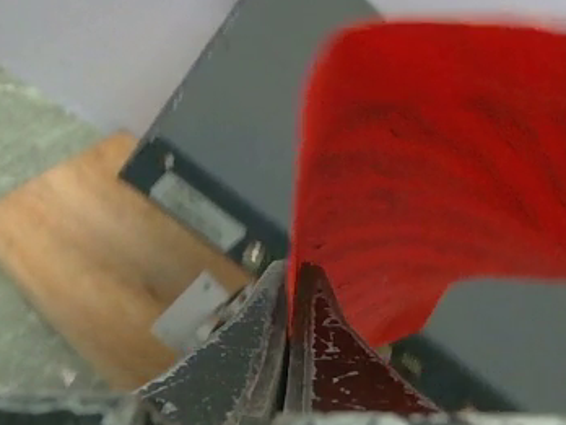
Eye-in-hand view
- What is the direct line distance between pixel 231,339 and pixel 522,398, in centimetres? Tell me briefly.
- From pixel 231,339 to pixel 522,398 it is 35.1 cm.
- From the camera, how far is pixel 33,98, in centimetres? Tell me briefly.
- The distance between the lens and pixel 33,98 is 72.2 cm.
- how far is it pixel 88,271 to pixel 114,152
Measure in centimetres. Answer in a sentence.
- Measured in 3D, the distance from pixel 88,271 to pixel 114,152 is 15.1 cm.
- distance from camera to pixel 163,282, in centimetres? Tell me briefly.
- Judging by eye, pixel 163,282 is 68.3 cm from the camera.
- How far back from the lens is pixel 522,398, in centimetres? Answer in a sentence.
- From where the picture was taken, pixel 522,398 is about 40.6 cm away.
